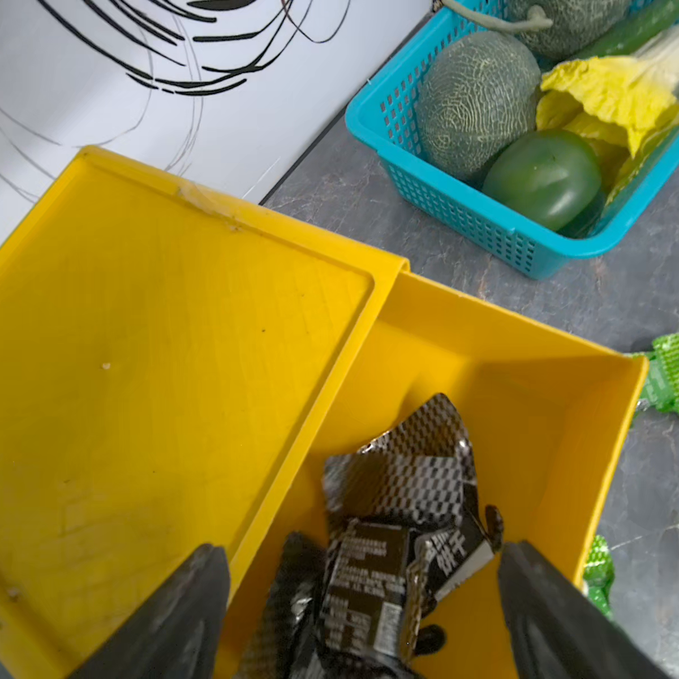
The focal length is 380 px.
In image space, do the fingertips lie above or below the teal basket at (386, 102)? In the image, the fingertips are below the teal basket at (386, 102).
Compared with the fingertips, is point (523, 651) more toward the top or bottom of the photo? Point (523, 651) is nearer the bottom of the photo than the fingertips.
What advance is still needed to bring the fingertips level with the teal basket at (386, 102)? 14.8 inches more.
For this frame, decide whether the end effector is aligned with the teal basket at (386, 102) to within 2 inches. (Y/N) N
